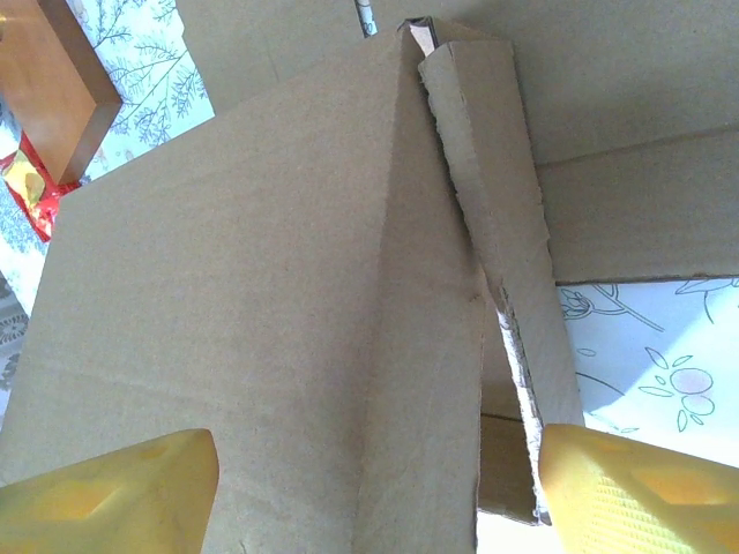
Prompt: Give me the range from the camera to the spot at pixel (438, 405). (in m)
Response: 0.109 m.

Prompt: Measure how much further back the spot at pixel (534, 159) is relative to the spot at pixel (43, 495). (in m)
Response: 0.094 m.

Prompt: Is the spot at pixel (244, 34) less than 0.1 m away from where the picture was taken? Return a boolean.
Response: False

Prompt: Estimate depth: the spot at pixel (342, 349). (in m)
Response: 0.099 m.

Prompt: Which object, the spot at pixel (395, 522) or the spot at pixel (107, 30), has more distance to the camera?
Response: The spot at pixel (107, 30).

